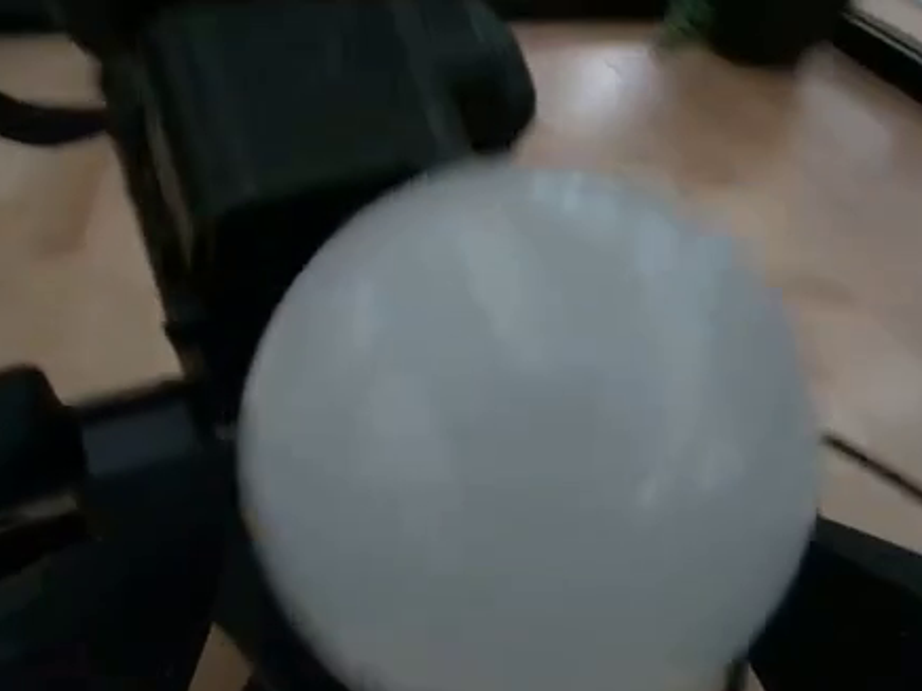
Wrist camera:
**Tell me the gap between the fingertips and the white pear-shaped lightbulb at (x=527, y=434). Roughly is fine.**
The fingertips are 5 cm from the white pear-shaped lightbulb at (x=527, y=434).

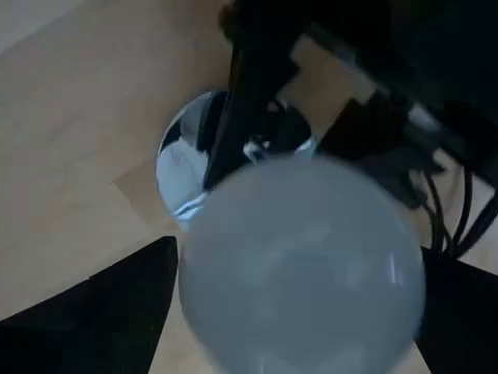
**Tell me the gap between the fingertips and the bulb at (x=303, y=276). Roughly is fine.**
The fingertips are 3 cm from the bulb at (x=303, y=276).

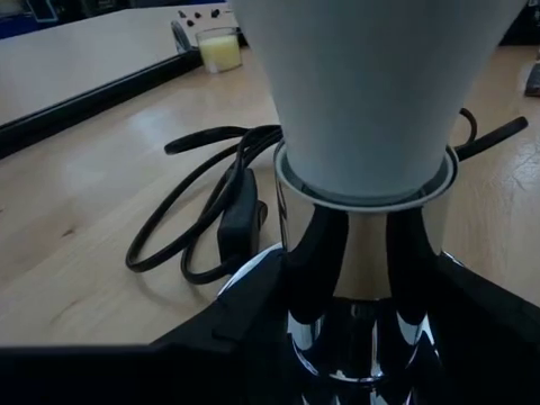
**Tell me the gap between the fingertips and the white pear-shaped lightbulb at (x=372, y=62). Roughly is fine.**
The fingertips are 7 cm from the white pear-shaped lightbulb at (x=372, y=62).

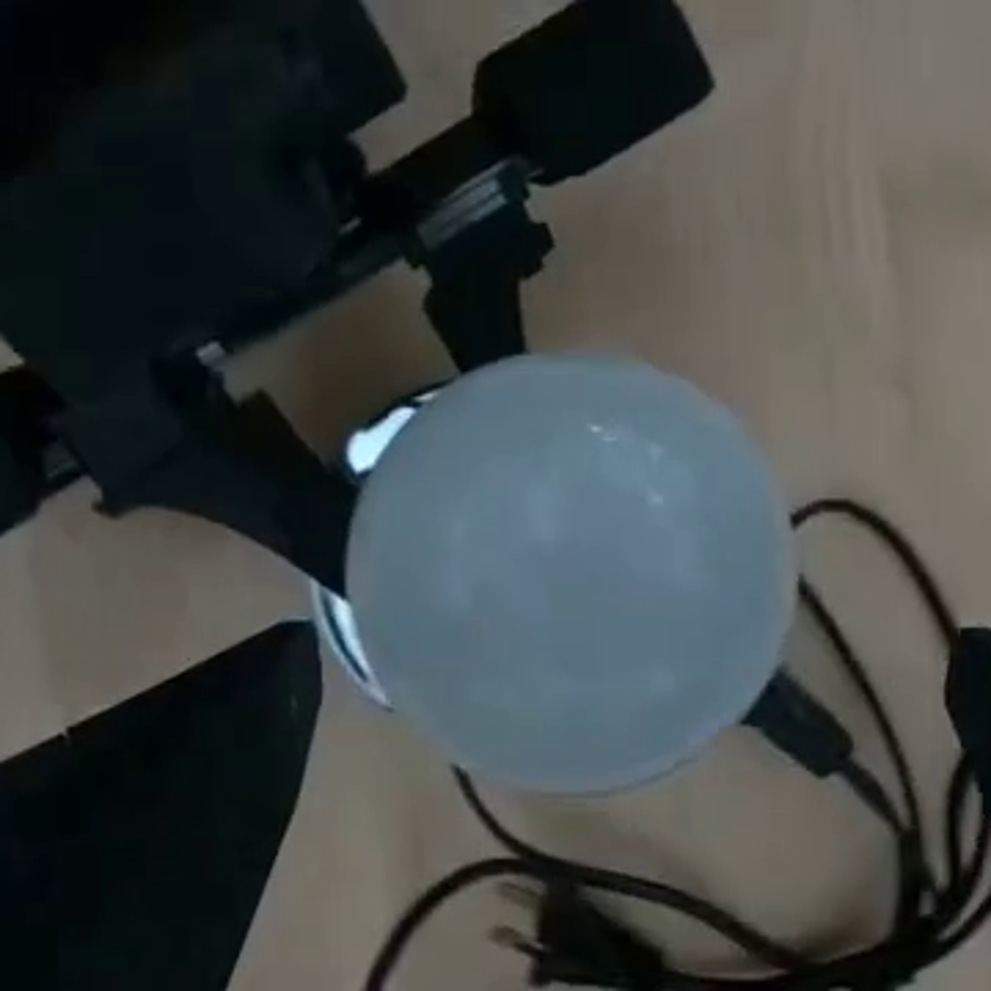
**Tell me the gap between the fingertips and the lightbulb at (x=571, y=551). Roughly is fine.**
The fingertips are 2 cm from the lightbulb at (x=571, y=551).

